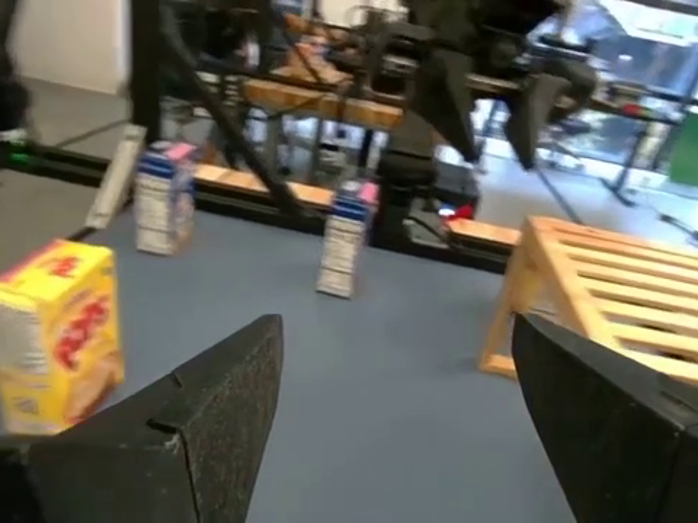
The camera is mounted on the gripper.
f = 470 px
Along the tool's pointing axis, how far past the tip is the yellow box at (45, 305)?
5.8 inches along the approach axis.

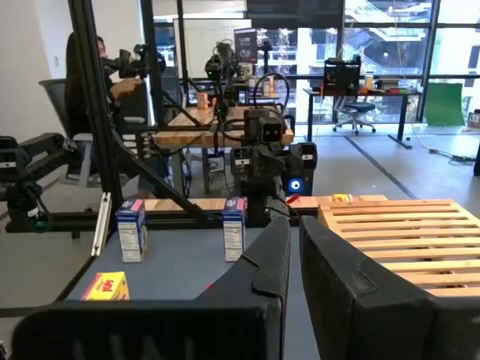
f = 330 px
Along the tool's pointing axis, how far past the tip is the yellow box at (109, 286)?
10.2 inches along the approach axis.

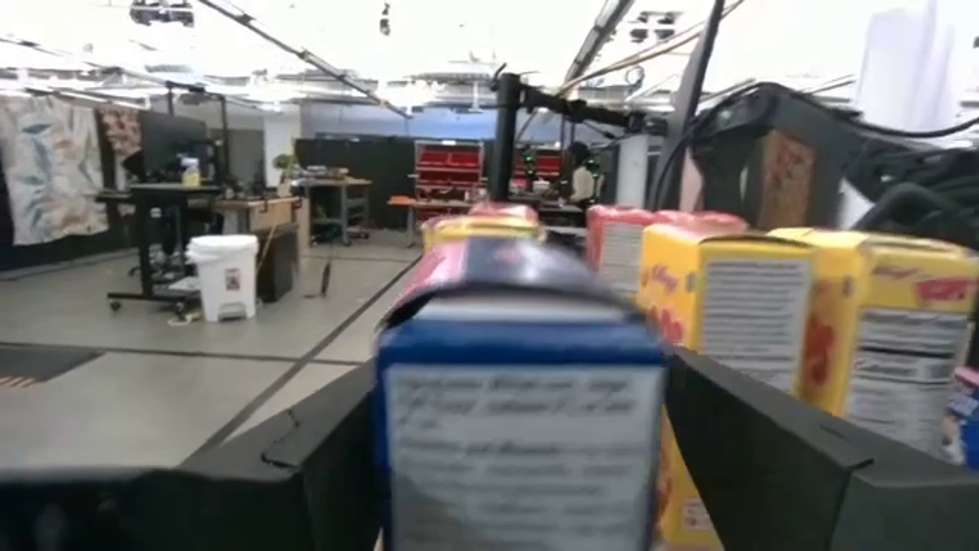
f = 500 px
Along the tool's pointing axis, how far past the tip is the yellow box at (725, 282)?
2.8 inches along the approach axis.

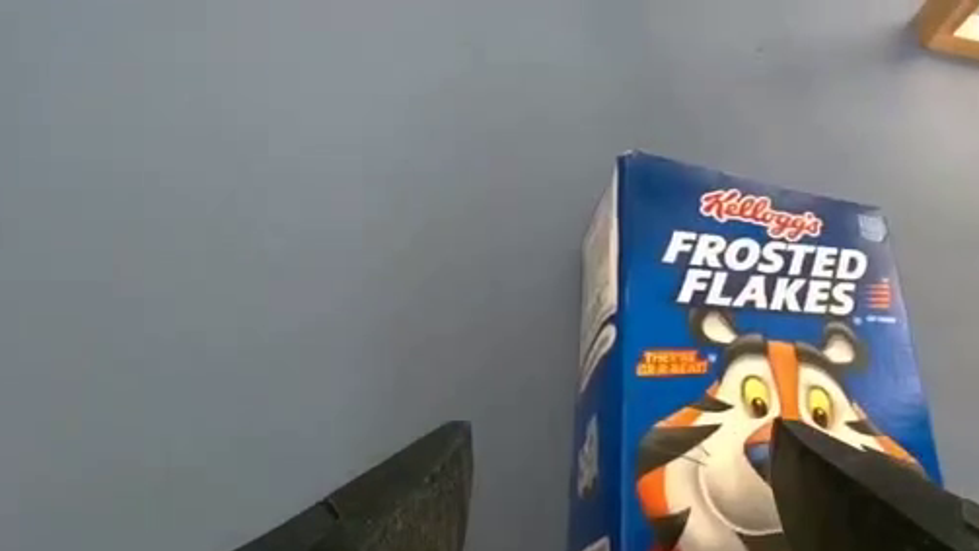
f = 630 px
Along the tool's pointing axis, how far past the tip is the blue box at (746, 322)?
1.0 inches along the approach axis.

